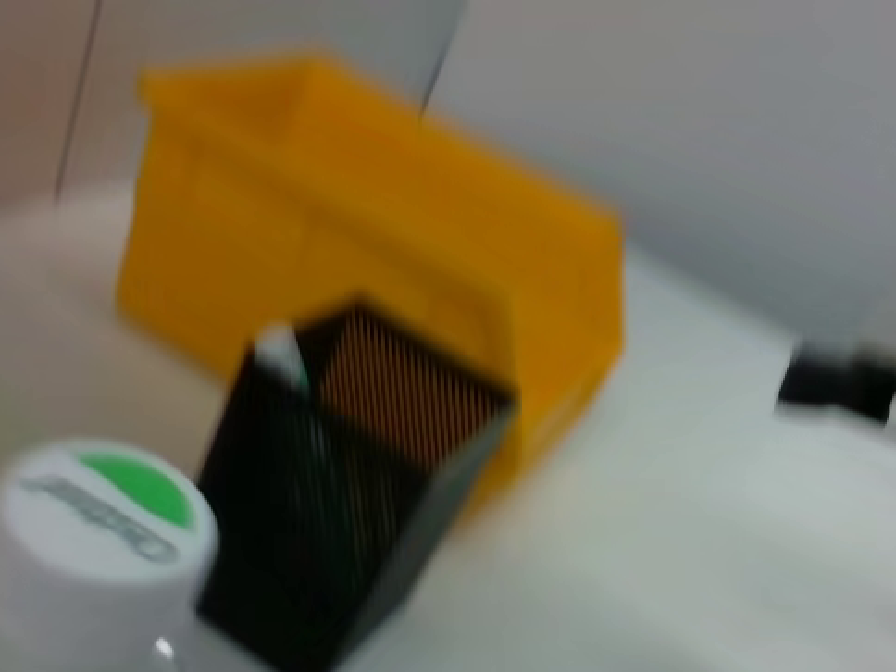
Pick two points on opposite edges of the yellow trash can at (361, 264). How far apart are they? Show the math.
True size ≈ 23.7 cm
Edge pixels: (149, 148), (592, 391)
Size in pixels = √((592 − 149)² + (391 − 148)²) = 505 px
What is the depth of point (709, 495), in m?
0.634
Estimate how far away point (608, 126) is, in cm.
90.0
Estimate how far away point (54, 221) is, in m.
0.606
